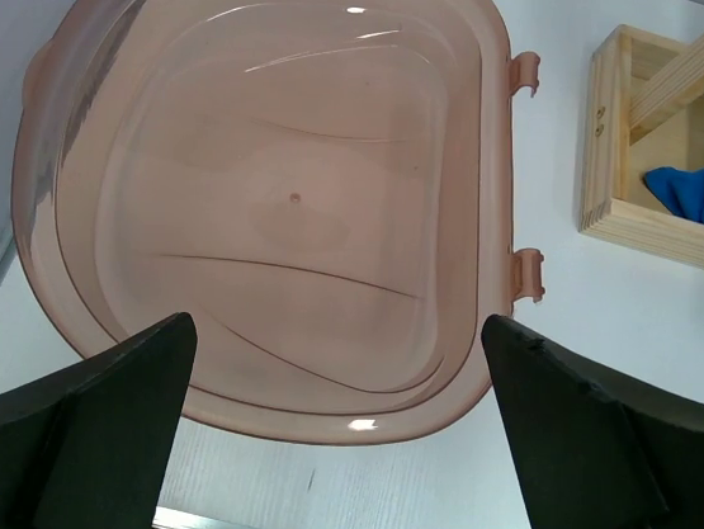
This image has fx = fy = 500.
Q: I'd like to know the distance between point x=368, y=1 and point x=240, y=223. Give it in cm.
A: 24.8 centimeters
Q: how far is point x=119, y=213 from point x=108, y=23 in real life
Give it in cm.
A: 15.2 centimeters
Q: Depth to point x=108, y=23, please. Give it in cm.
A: 37.4 centimeters
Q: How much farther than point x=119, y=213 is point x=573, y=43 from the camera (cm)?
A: 15.6 centimeters
